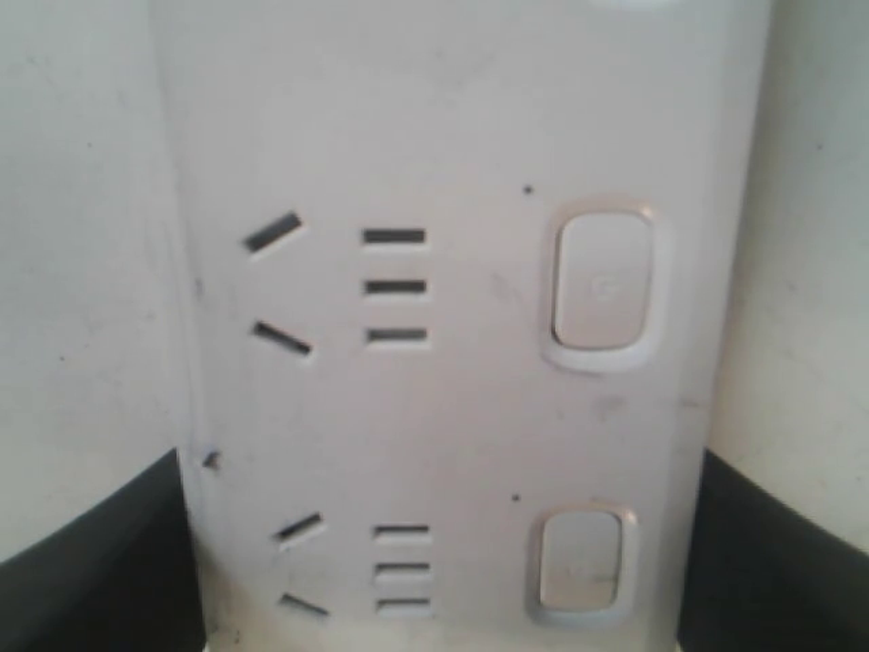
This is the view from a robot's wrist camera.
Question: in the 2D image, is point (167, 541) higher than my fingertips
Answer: no

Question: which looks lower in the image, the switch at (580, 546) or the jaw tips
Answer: the switch at (580, 546)

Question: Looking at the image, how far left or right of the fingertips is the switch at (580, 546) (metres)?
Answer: right by 0.014

